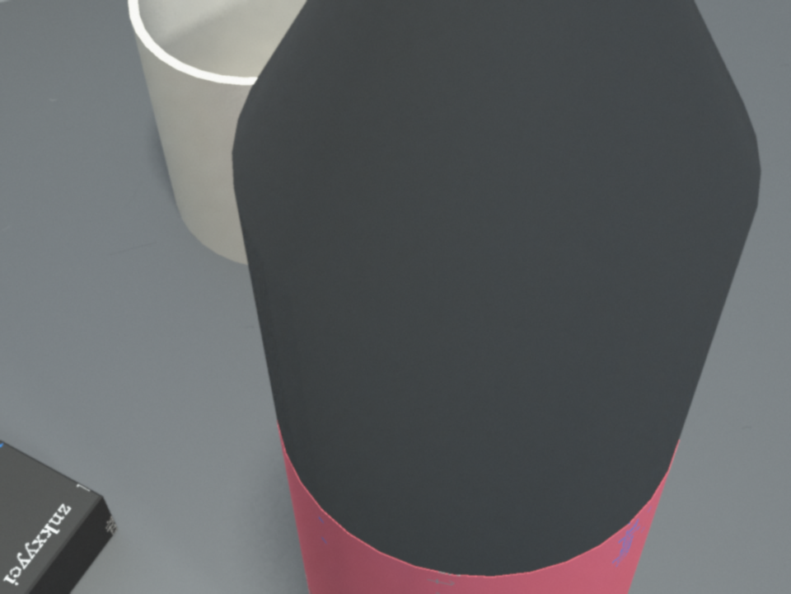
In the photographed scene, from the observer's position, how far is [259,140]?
0.660 ft

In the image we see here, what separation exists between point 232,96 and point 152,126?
12.9cm

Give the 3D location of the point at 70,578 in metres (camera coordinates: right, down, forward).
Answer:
(-0.105, 0.091, 0.410)

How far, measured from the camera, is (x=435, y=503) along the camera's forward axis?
228 millimetres

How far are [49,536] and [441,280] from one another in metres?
0.256

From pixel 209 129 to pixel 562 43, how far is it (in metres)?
0.278

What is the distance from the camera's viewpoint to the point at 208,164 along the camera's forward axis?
44.8 centimetres

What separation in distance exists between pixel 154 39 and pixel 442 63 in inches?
12.25

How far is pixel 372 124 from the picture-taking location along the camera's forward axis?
17.8cm

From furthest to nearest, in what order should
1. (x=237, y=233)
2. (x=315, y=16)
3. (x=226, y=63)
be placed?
(x=226, y=63) → (x=237, y=233) → (x=315, y=16)

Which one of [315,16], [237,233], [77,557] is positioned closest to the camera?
[315,16]

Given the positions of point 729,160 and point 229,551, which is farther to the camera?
point 229,551

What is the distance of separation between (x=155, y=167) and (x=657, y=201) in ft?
1.200

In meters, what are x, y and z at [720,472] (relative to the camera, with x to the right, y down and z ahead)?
(0.111, 0.060, 0.436)

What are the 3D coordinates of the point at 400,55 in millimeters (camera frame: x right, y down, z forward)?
(1, -33, 172)

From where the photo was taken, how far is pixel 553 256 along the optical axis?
0.180m

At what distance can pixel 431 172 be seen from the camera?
0.578 ft

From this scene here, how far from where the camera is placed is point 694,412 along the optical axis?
45.0 cm

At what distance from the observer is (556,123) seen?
172 mm

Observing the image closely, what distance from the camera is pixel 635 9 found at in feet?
0.560

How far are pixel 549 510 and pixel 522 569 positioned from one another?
0.025 m

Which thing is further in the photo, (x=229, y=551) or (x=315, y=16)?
(x=229, y=551)
